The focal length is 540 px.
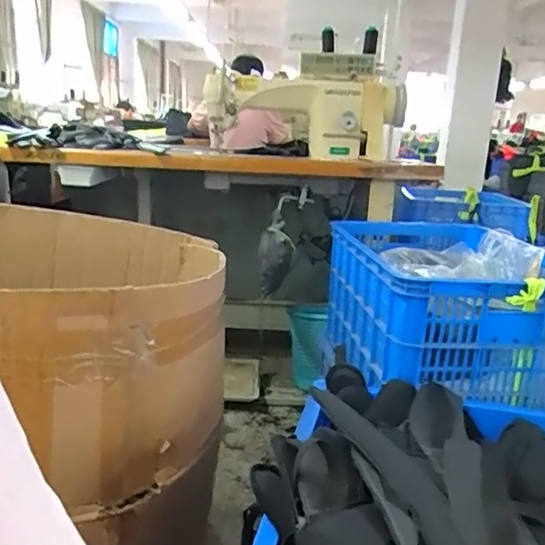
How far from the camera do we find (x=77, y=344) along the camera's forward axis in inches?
23.56

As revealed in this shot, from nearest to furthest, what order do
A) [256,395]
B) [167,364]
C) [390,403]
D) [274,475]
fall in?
[274,475]
[167,364]
[390,403]
[256,395]

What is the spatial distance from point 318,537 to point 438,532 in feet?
0.475

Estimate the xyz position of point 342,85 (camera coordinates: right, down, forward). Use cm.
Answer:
(19.6, -52.3, 152.1)

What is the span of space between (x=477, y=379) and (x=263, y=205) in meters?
0.971

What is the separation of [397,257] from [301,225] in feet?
2.515

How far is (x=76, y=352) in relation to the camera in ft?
1.958

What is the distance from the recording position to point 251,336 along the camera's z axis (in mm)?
2054

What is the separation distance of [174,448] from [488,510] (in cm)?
38.6

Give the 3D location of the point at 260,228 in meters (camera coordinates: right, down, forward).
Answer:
(-0.040, -0.146, 1.790)

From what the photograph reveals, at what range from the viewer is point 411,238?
4.771 feet

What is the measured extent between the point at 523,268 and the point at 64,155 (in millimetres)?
1131

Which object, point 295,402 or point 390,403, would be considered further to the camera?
point 295,402

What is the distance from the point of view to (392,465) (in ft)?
2.039

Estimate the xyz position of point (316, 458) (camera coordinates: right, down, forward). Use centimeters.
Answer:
(4.8, 20.3, 59.4)

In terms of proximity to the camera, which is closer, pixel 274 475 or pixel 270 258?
pixel 274 475

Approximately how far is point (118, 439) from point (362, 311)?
0.646m

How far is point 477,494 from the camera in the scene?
1.958 feet

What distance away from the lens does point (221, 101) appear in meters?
1.569

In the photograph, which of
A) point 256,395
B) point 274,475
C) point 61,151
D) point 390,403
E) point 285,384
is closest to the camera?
point 274,475

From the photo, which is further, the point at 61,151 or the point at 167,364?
the point at 61,151

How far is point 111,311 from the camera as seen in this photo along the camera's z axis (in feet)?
2.017

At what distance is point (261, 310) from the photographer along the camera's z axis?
1841 mm
